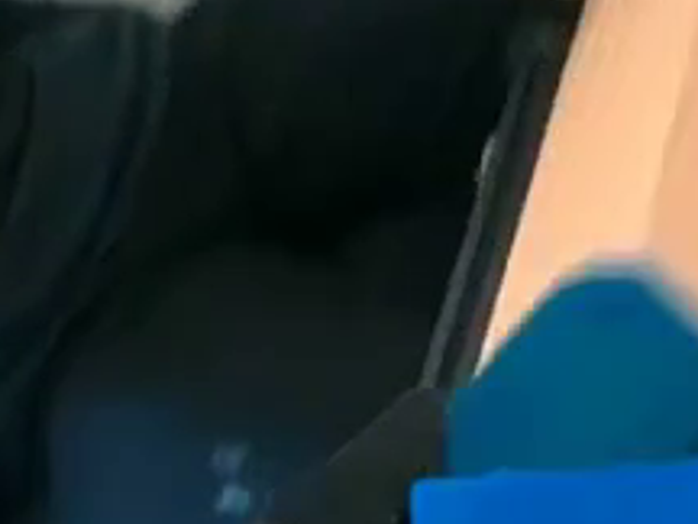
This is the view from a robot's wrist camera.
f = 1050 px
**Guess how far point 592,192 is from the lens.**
~31.2 centimetres

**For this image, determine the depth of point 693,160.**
~29.1 centimetres

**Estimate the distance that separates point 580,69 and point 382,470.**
~27.6 centimetres

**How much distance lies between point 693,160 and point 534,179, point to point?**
~5.7 centimetres

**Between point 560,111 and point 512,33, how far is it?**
~4.0 centimetres

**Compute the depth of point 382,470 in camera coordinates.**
~8.4 centimetres

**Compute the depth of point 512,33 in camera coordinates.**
~35.9 centimetres

